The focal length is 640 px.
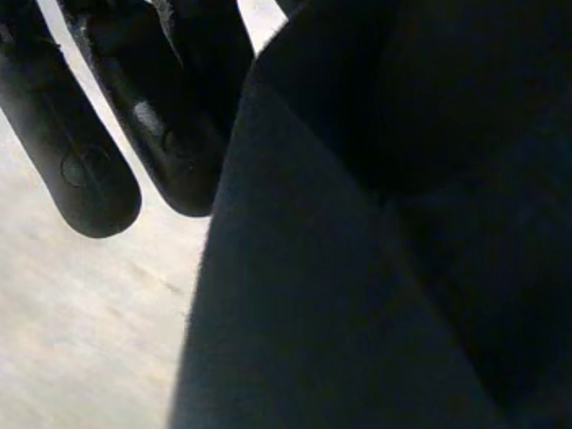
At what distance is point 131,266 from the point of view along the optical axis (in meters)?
0.733

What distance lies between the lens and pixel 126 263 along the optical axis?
73.8 centimetres

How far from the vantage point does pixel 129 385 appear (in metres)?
0.652

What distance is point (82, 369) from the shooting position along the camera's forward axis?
0.682m

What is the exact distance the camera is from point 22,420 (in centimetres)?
67.1

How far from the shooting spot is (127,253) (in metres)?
0.744
